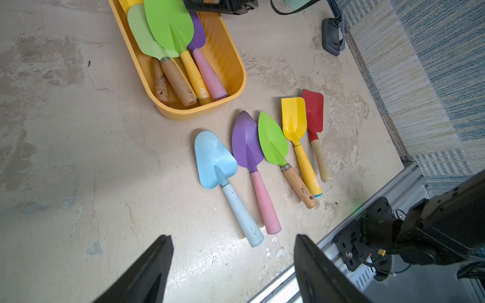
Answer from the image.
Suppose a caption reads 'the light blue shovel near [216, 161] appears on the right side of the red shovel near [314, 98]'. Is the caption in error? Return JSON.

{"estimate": "yes"}

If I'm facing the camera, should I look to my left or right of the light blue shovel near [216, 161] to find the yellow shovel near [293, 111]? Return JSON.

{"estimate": "left"}

